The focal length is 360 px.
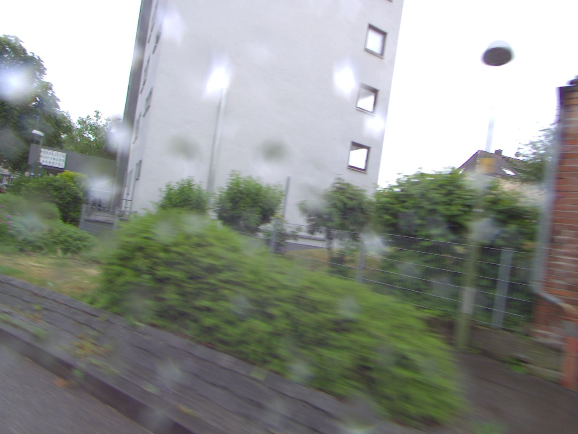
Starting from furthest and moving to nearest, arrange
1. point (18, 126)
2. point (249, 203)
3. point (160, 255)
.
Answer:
point (18, 126)
point (249, 203)
point (160, 255)

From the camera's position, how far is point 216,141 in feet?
45.6

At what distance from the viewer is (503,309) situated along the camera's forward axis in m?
4.81

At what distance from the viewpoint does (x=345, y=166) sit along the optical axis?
16.9m

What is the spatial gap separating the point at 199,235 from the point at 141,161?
39.0 feet

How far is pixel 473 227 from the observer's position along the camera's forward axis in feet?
18.1

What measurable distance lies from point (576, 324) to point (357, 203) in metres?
3.97

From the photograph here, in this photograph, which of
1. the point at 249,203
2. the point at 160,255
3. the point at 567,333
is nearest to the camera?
the point at 160,255

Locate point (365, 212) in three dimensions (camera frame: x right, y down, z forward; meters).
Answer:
(1.64, -0.10, 7.65)

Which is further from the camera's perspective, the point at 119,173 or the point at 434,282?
the point at 119,173

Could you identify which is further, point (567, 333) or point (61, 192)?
point (61, 192)

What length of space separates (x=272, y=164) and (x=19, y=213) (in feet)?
31.7

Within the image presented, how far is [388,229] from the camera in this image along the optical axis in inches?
269

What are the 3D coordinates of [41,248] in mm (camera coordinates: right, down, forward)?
(-4950, 601, 7087)

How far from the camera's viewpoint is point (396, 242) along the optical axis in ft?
22.3

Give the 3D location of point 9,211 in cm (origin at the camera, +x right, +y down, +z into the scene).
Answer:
(-613, -11, 778)

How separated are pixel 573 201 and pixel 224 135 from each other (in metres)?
11.8

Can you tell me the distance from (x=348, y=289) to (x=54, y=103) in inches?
1661

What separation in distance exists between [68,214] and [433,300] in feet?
60.8

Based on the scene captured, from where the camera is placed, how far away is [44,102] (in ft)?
121

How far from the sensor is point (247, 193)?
31.5 ft

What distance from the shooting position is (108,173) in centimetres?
2707

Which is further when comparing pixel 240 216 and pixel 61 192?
pixel 61 192
